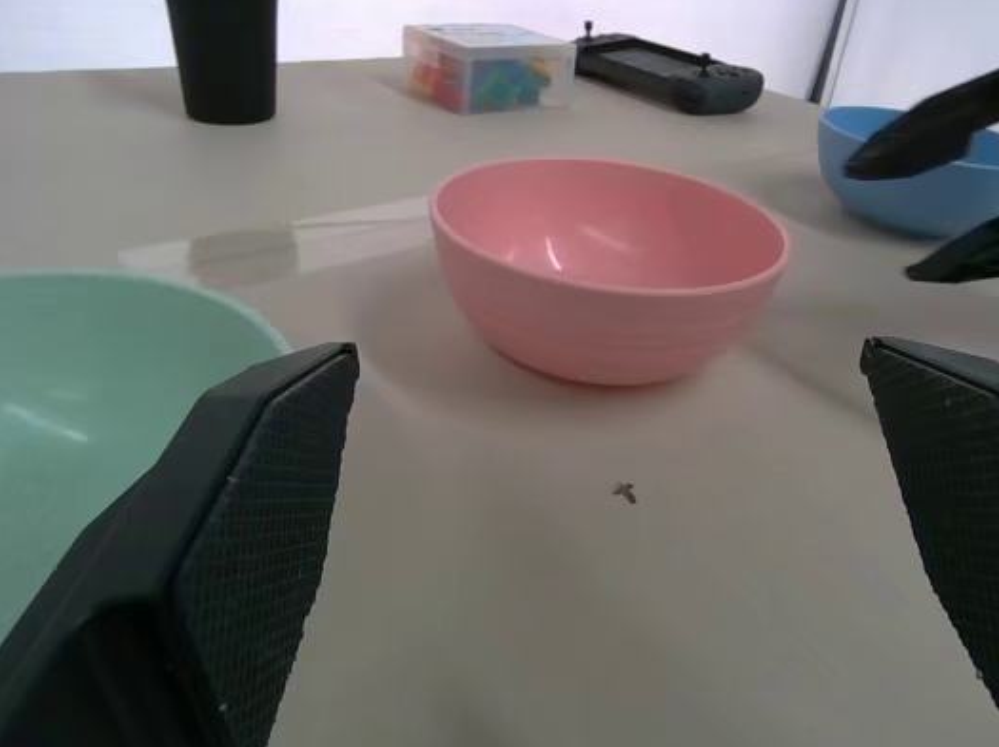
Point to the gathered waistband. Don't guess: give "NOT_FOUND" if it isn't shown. NOT_FOUND
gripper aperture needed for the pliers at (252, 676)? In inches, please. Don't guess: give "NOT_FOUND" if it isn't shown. NOT_FOUND
